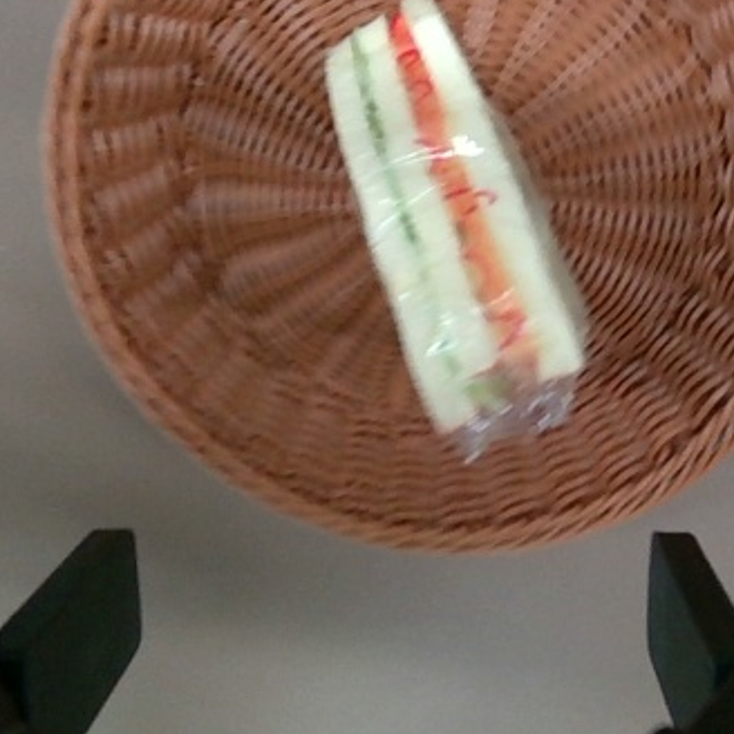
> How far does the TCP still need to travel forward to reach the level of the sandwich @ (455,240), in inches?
In the pointing direction, the distance still to close between the jaws and the sandwich @ (455,240) is 4.5 inches.
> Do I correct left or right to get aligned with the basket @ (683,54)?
Compared with the jaws, the basket @ (683,54) is off to the right.
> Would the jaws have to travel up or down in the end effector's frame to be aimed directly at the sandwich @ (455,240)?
For pointing at the sandwich @ (455,240), the required vertical shift in the gripper's frame is up.
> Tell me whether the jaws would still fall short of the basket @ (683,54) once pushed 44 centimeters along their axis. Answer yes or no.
no
